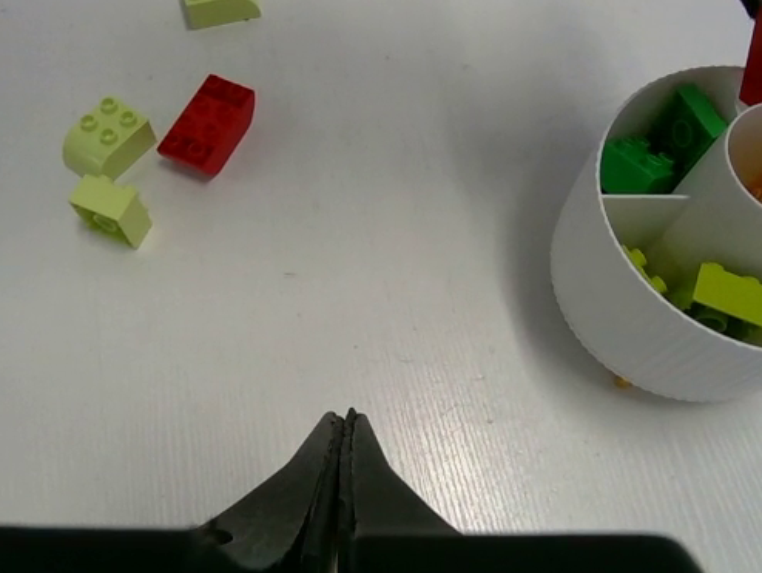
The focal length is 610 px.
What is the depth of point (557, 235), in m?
0.312
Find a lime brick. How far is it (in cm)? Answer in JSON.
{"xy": [111, 136], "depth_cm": 34.8}
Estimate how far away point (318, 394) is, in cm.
32.3
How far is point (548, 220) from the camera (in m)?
0.365
